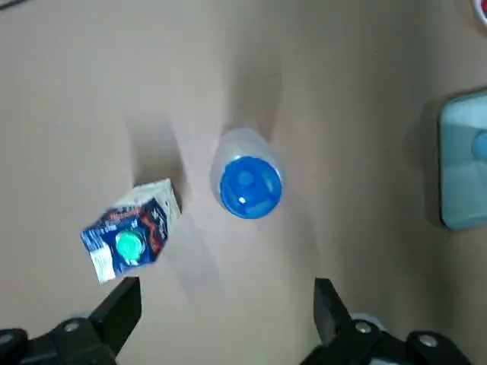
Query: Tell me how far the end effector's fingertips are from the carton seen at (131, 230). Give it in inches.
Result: It measures 9.6 in.
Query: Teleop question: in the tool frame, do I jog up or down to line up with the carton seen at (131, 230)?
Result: Go down.
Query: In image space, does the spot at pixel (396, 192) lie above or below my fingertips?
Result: The spot at pixel (396, 192) appears above the fingertips in the 2D image.
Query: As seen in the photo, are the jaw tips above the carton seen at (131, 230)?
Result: No.
